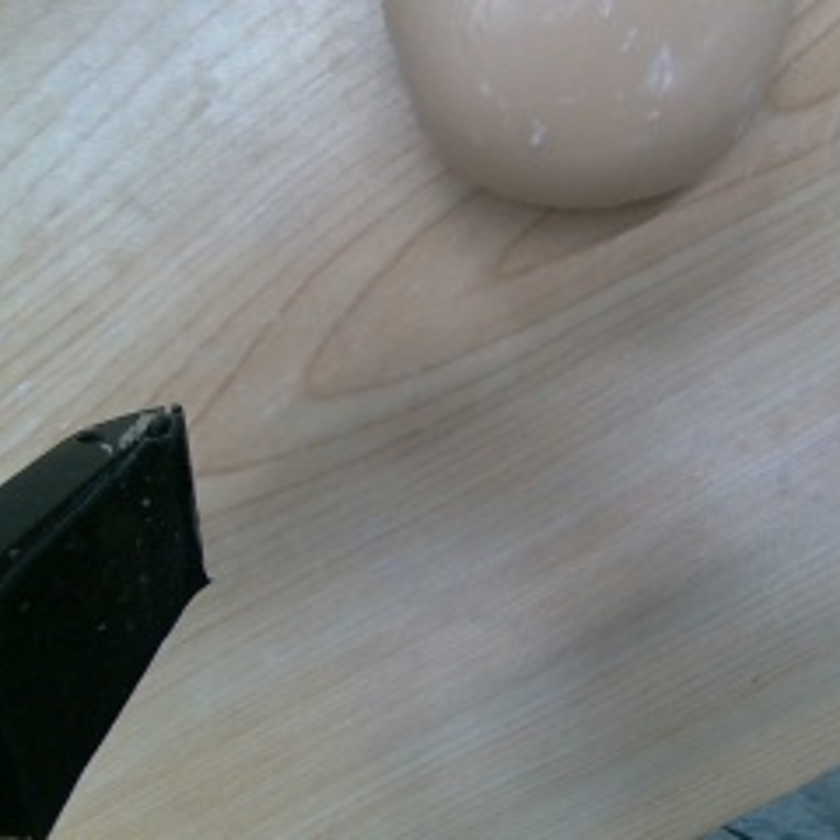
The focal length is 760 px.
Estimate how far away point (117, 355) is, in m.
0.13
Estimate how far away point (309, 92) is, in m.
0.12
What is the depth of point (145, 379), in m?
0.13
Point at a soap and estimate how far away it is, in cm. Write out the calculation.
Pixel: (586, 89)
Edges: (414, 105), (757, 105)
Apparent size = 757 − 414 = 343 px
Real size ≈ 4.7 cm
Distance = focal length × real size ÷ apparent size = 760 × 4.7 ÷ 343 = 10.4 cm
